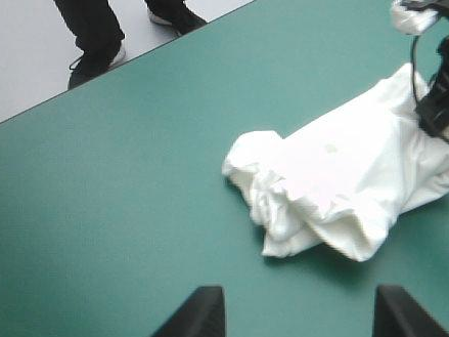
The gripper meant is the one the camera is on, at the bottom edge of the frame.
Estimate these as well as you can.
Operator: How far ahead of the fingertips is the T-shirt seen at <344, 172>, measured along the gripper's pointing direction in centimeters?
Robot: 37.1cm
Operator: Gripper needs to go left or right to reach the T-shirt seen at <344, 172>?
Robot: right
